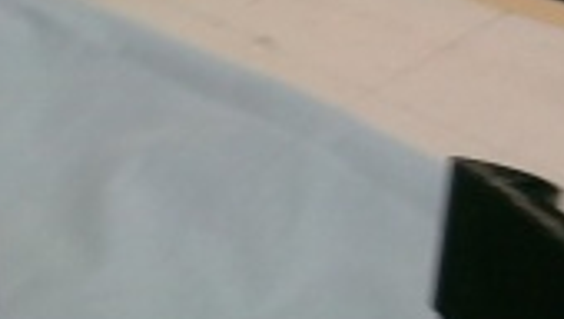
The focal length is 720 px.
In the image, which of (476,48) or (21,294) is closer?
(21,294)

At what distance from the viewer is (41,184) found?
0.991ft

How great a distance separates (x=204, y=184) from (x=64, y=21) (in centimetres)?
16.2

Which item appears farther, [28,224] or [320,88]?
[320,88]

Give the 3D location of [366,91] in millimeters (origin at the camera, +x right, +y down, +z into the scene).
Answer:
(40, -34, 382)

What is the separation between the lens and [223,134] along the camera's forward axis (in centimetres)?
34.1

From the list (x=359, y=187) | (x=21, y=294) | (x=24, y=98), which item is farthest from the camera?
(x=24, y=98)

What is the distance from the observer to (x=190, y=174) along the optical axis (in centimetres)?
31.2

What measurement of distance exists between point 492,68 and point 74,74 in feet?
0.727

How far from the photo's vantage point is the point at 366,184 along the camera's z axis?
0.314 m

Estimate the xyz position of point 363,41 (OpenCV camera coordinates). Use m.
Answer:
(0.043, -0.067, 0.427)

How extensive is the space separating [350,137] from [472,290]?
0.795ft

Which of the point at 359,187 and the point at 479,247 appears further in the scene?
the point at 359,187

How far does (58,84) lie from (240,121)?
10.4 cm

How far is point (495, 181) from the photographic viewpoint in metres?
0.100

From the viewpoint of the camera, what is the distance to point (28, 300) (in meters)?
0.247

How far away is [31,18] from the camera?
0.398 metres

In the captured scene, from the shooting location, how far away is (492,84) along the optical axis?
1.288 ft

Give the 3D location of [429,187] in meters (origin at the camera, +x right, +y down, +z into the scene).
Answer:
(0.059, 0.012, 0.315)

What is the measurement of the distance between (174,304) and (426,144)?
5.85 inches

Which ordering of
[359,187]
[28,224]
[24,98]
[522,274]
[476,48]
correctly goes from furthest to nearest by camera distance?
[476,48], [24,98], [359,187], [28,224], [522,274]

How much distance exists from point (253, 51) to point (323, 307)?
0.196 meters

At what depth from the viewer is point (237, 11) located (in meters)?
0.455
